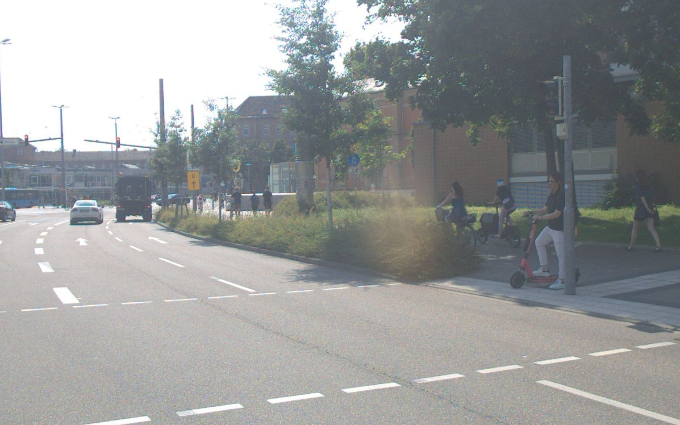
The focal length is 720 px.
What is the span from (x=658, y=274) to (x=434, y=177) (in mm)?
28442

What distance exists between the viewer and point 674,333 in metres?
8.33

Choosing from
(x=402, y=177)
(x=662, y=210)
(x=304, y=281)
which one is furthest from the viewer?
(x=402, y=177)

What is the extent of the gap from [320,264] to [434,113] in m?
9.23

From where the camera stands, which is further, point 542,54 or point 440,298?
point 542,54

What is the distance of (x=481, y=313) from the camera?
9808 millimetres

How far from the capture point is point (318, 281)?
1381 centimetres

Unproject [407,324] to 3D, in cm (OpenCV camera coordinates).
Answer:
(85, 134, 912)

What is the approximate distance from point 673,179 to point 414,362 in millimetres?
27954

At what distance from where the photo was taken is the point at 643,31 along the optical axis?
16.7 meters

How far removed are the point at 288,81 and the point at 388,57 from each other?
7.00m

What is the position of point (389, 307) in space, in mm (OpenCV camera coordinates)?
(711, 1302, 10399)

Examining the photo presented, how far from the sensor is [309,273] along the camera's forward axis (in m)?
15.4

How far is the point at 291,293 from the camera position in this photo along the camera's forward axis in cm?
1213

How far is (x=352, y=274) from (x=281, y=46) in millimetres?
6529

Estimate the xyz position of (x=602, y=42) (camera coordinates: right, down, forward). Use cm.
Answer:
(648, -400, 1789)

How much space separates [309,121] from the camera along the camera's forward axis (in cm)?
1832

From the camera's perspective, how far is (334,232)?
55.9ft

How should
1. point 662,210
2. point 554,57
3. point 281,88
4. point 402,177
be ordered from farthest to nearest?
point 402,177, point 554,57, point 281,88, point 662,210

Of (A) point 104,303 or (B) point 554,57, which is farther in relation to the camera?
(B) point 554,57

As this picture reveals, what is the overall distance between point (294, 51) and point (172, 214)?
25.9 metres

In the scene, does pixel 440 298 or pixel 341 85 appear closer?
pixel 440 298

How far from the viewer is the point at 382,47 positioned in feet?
82.1
